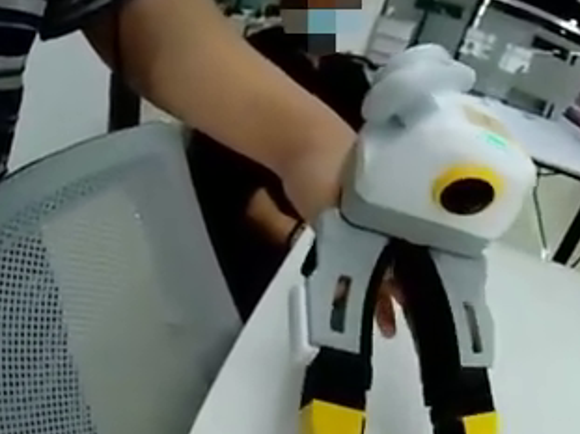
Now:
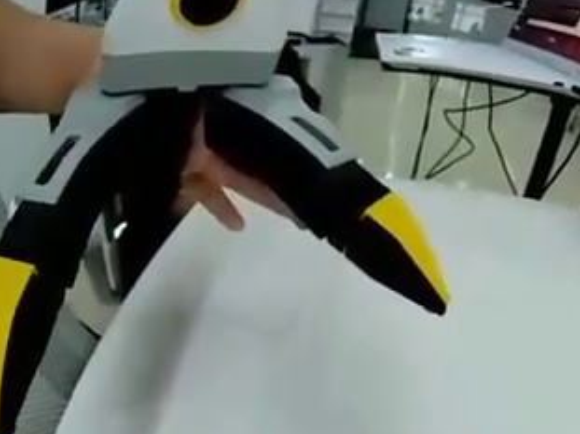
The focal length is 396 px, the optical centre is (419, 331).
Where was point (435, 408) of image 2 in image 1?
[498, 408]
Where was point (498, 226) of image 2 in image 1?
[540, 287]
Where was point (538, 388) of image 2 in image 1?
[561, 406]
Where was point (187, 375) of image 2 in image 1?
hidden
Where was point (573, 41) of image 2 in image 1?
out of view
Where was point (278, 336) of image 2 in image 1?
[394, 344]
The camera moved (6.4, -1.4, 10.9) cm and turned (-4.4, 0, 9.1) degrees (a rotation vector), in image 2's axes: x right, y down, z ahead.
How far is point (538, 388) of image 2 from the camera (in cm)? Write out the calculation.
In image 1: (561, 406)
Lens distortion: too large to triangulate
Depth: about 23.5 cm
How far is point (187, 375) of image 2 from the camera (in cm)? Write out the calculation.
In image 1: hidden, so can't triangulate
Depth: about 19.6 cm
